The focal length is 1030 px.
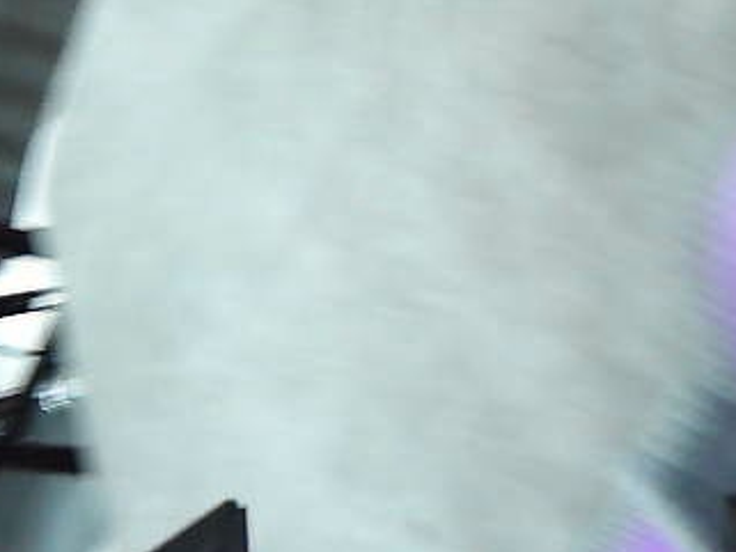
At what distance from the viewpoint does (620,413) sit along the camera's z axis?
200mm

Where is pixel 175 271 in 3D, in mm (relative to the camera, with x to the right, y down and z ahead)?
(-77, -2, 431)

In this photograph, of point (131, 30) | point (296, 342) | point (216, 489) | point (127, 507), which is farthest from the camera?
point (131, 30)

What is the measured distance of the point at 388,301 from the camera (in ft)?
0.938

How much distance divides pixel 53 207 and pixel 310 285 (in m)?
0.341

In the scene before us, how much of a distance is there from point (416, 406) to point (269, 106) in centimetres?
16.5

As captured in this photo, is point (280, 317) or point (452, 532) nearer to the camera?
point (452, 532)

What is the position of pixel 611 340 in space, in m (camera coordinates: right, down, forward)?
(0.050, 0.013, 0.208)

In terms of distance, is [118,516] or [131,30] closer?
[118,516]

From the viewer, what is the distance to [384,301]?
11.35 inches

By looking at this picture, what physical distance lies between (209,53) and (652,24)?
27.3cm

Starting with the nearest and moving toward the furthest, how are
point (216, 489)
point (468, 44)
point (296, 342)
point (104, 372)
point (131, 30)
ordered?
1. point (468, 44)
2. point (296, 342)
3. point (216, 489)
4. point (104, 372)
5. point (131, 30)

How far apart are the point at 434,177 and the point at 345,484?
0.285ft

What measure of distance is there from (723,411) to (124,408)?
32.2 cm

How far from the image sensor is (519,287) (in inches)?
9.35

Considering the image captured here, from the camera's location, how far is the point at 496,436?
9.15 inches

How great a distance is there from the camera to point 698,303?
0.189 meters

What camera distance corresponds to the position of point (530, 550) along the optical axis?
0.213 metres

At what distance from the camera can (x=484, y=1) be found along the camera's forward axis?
0.916 ft

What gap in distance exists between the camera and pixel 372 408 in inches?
11.01

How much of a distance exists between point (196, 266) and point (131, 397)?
0.066 m

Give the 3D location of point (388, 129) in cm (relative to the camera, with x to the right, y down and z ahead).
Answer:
(0.6, -4.4, 30.8)

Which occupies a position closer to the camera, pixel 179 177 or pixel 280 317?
pixel 280 317
